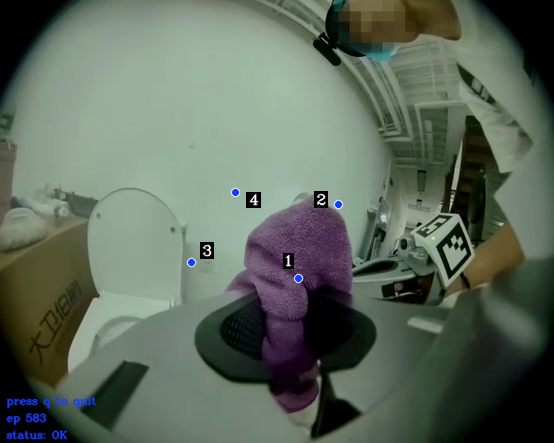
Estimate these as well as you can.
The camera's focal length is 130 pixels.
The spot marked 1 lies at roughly 8.8 centimeters from the camera.
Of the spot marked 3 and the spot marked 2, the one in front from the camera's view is the spot marked 3.
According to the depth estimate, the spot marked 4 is 68.2 centimeters from the camera.
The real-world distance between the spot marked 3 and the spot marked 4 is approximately 45.7 centimeters.
